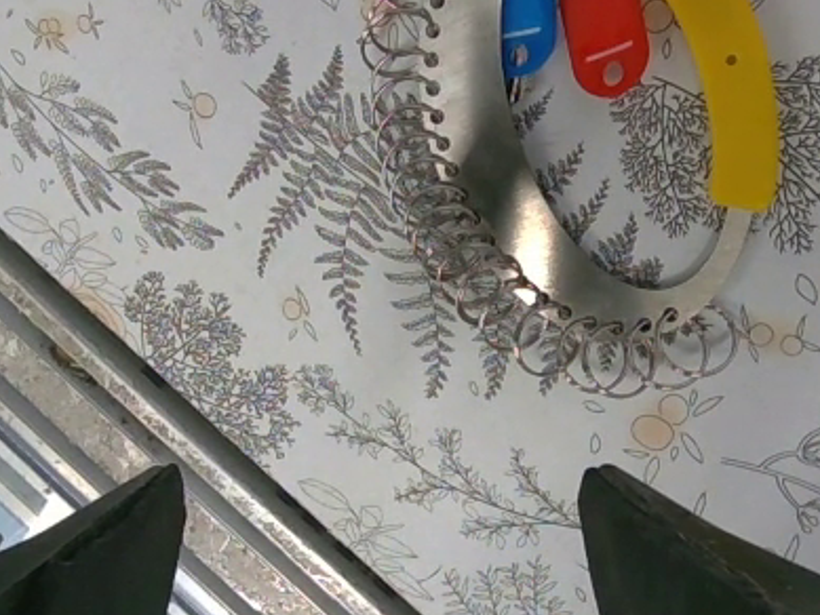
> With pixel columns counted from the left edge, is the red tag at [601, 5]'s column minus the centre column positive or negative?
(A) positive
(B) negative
A
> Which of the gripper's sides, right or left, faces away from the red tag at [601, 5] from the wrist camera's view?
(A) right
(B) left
B
